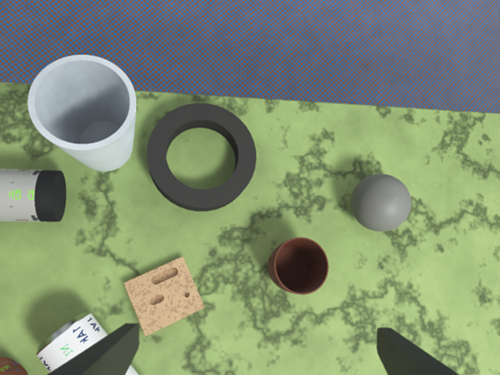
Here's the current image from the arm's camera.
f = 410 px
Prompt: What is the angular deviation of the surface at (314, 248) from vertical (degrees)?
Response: 3

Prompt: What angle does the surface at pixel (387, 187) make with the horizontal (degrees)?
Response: 24

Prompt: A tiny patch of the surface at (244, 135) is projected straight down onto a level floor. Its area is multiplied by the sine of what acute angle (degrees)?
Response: 90

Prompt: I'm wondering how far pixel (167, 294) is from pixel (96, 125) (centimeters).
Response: 19

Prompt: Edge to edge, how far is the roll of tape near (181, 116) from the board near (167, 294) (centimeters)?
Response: 5

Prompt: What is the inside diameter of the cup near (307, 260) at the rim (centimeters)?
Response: 5

